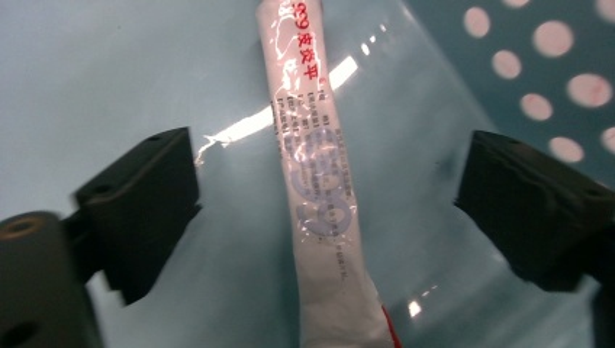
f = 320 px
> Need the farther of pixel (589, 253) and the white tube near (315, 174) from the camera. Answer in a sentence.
The white tube near (315, 174) is further.
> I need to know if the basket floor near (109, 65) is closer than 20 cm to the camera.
yes
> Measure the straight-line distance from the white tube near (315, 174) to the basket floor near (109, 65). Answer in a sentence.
I get 8 cm.
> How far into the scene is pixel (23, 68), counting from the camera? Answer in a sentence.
That's 11 cm.
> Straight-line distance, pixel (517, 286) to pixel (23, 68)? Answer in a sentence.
It's about 19 cm.
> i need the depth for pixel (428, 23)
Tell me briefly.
Roughly 11 cm.
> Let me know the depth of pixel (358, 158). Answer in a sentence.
I'd say 11 cm.
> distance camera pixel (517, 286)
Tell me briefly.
11 cm or so.
